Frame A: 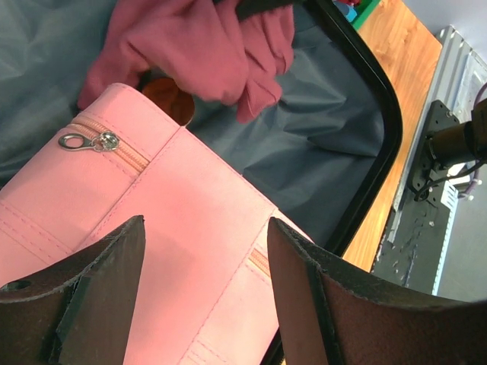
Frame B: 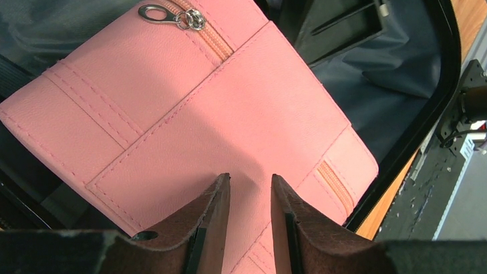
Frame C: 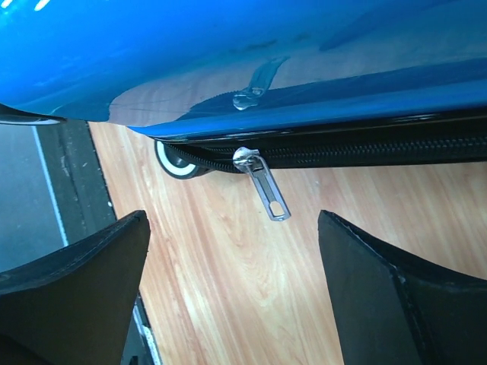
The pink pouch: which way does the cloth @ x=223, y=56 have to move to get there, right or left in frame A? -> left
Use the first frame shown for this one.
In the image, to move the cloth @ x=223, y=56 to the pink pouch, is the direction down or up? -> down
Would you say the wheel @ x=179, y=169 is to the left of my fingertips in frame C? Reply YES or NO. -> YES
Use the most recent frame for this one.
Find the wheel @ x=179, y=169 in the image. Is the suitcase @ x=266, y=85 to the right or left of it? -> right
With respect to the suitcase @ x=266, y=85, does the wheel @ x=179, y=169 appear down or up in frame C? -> down
